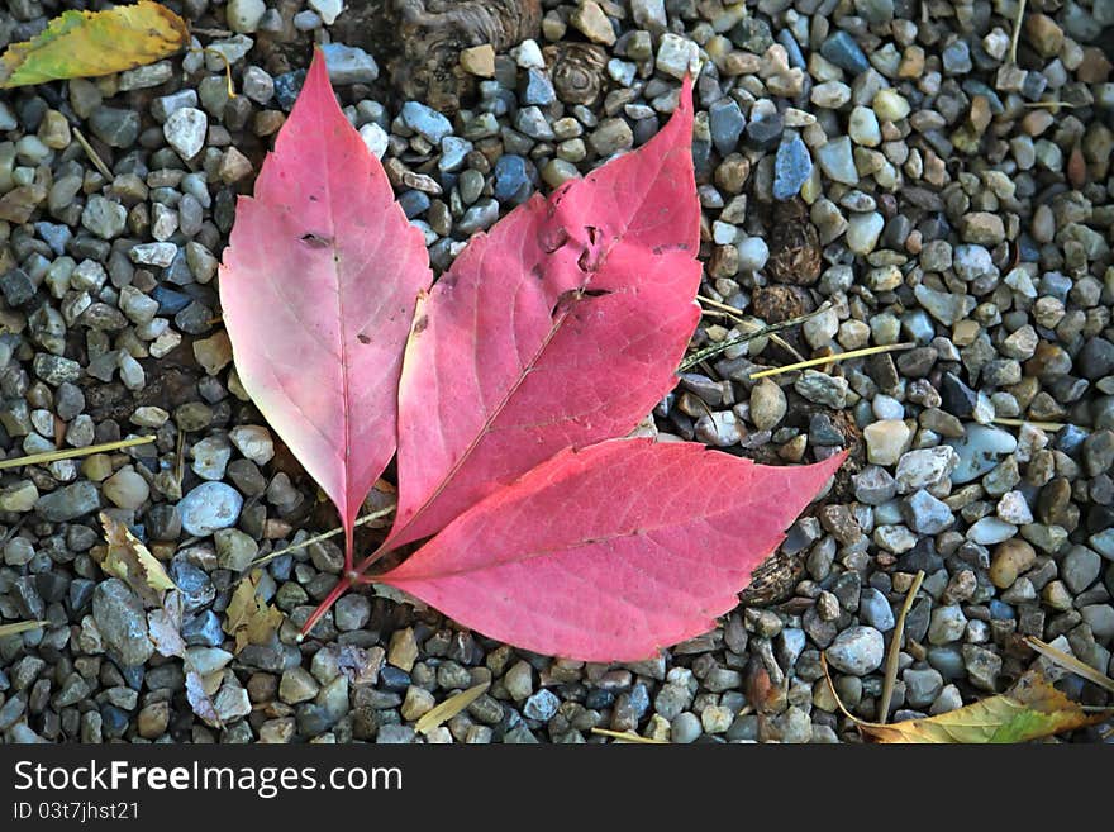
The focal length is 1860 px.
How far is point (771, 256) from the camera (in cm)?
36.5
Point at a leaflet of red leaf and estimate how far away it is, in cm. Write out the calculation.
Location: (323, 295)
Edges: (315, 56), (350, 561)
Size in pixels = sqrt((350 - 315)**2 + (561 - 56)**2) = 506 px
Actual size ~ 9.2 cm
Distance = focal length * actual size / size in pixels = 1860 * 9.2 / 506 = 33.8 cm
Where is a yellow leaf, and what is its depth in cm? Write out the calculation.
Location: (995, 717)
Edges: (866, 735), (1109, 714)
Size in pixels = sqrt((1109 - 866)**2 + (735 - 714)**2) = 244 px
Actual size ~ 4.6 cm
Distance = focal length * actual size / size in pixels = 1860 * 4.6 / 244 = 35.1 cm
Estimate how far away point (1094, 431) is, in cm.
36.9
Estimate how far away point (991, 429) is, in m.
0.36
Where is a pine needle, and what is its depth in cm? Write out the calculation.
Location: (832, 359)
Edges: (750, 375), (915, 345)
Size in pixels = sqrt((915 - 750)**2 + (375 - 345)**2) = 168 px
Actual size ~ 3.3 cm
Distance = focal length * actual size / size in pixels = 1860 * 3.3 / 168 = 36.5 cm
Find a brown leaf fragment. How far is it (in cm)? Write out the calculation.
Location: (133, 562)
Edges: (100, 514), (161, 605)
Size in pixels = sqrt((161 - 100)**2 + (605 - 514)**2) = 110 px
Actual size ~ 2.0 cm
Distance = focal length * actual size / size in pixels = 1860 * 2.0 / 110 = 33.8 cm
